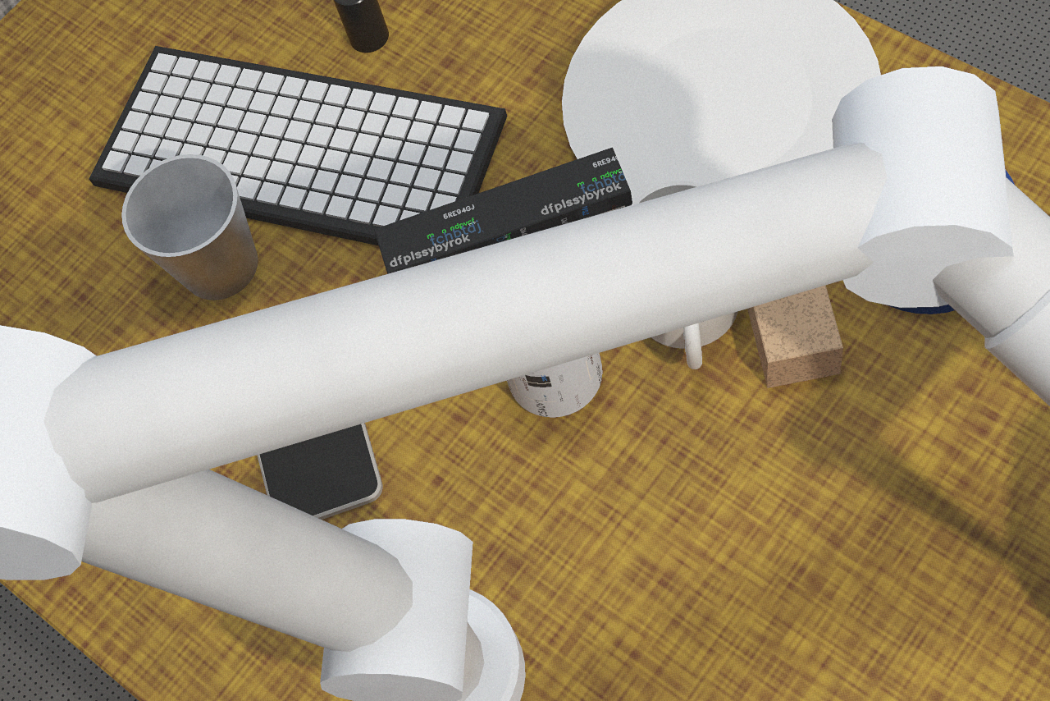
Input: Range to the box at (797, 337)?
1) 0.333m
2) 0.954m
3) 0.563m
Output: 2) 0.954m
Input: Identify the one closer to the camera: the plate at (711, 85) or the spot at (901, 602).
1) the spot at (901, 602)
2) the plate at (711, 85)
Output: 1) the spot at (901, 602)
Input: Please give distance of the box at (797, 337) from the plate at (711, 85).
1) 0.147m
2) 0.240m
Output: 2) 0.240m
Input: Range to the cup at (189, 218)?
1) 2.912m
2) 1.773m
3) 1.079m
4) 4.783m
Output: 3) 1.079m
Input: So how far away from us is the keyboard at (303, 142) in this picture?
1) 0.672m
2) 1.113m
Output: 2) 1.113m
